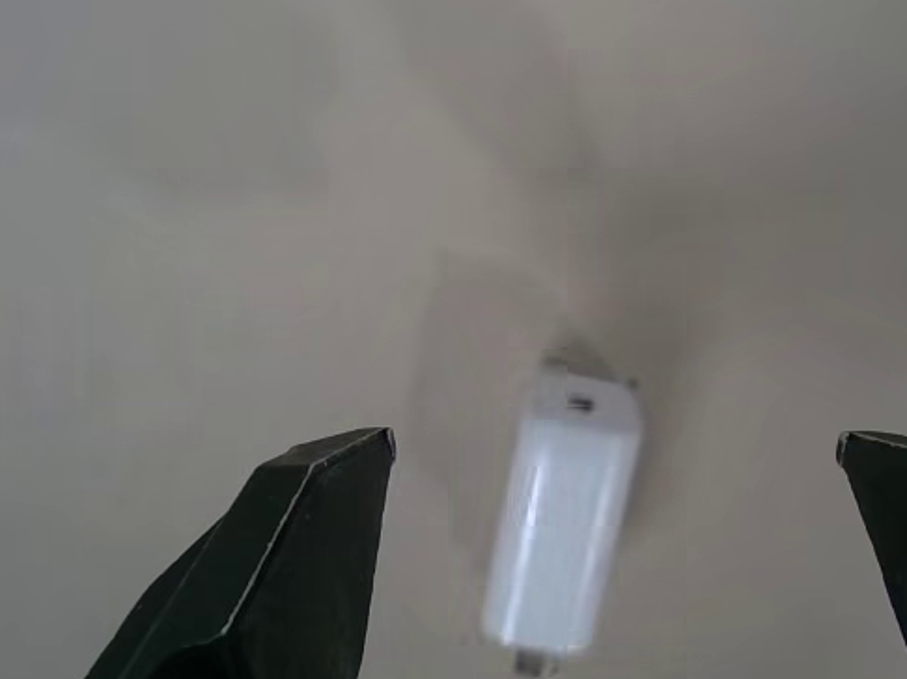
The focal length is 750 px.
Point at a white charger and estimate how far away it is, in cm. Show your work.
Pixel: (581, 422)
Opposite edges: (502, 511), (616, 537)
Size in the image = √((616 - 502)² + (537 - 511)²) = 117 px
Physical size ≈ 2.5 cm
Distance from the camera = focal length × physical size / size in the image = 750 × 2.5 / 117 = 16.0 cm
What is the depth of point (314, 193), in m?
0.17
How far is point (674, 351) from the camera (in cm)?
18.2
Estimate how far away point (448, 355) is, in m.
0.18
